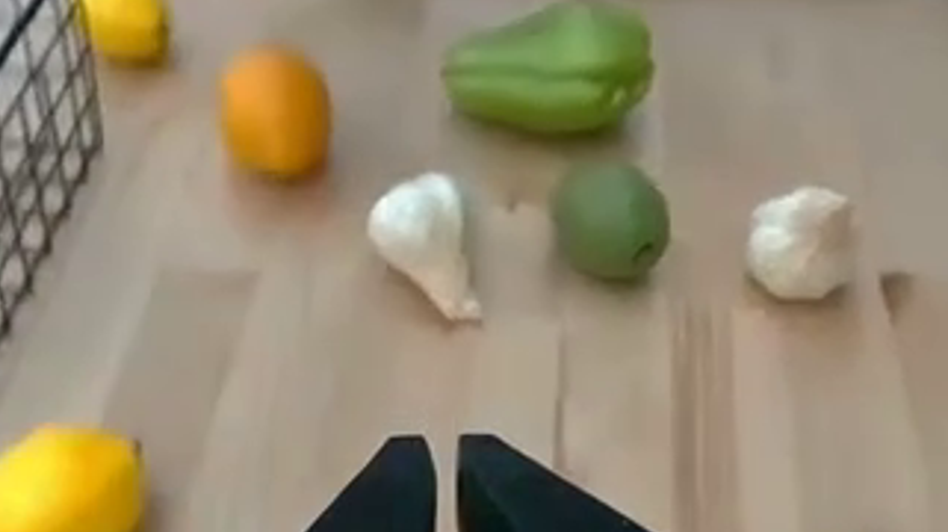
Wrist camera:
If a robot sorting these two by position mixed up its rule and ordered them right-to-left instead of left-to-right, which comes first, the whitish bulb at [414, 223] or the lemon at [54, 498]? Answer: the whitish bulb
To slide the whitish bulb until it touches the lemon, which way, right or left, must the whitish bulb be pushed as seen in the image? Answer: left
